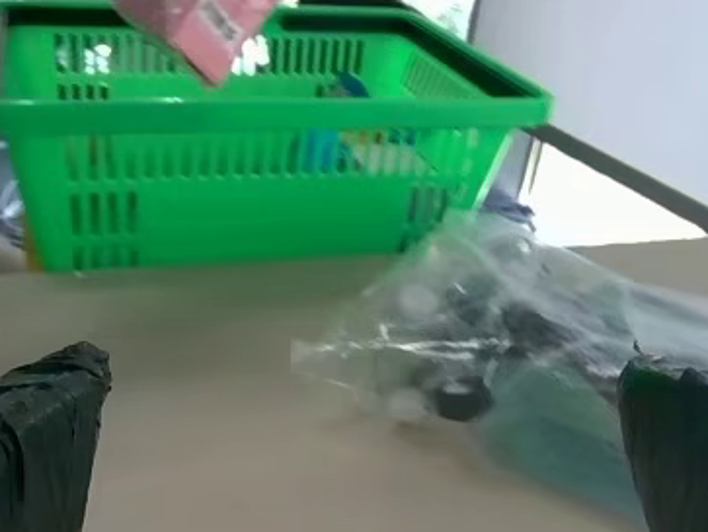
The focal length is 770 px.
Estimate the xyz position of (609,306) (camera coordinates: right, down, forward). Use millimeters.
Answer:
(138, 23, 433)

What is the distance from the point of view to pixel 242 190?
1.817 ft

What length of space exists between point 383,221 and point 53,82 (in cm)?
35.6

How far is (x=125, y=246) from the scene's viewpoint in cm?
54.7

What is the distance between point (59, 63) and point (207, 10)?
12.58 inches

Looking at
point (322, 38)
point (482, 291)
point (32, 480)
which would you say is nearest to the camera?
point (32, 480)

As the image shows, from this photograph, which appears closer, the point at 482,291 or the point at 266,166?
the point at 482,291

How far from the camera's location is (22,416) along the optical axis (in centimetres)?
7.3

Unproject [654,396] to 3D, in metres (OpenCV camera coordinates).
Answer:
(0.036, 0.016, 0.096)

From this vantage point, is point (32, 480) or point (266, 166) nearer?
point (32, 480)

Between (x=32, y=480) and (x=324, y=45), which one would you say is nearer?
(x=32, y=480)

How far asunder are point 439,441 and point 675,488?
1.133 ft

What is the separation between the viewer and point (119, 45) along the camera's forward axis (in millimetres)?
736

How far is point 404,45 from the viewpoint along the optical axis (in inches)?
31.82

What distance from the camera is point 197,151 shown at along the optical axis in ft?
1.739

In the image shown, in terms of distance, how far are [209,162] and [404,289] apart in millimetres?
184

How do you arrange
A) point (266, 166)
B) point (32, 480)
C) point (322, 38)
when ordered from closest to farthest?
point (32, 480) < point (266, 166) < point (322, 38)

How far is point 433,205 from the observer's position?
61.8 centimetres

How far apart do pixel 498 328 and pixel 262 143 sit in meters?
0.228

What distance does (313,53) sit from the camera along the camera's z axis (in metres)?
0.810

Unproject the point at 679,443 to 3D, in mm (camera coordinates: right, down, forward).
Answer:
(36, 20, 89)

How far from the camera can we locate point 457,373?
395 millimetres

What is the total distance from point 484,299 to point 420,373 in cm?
5.4
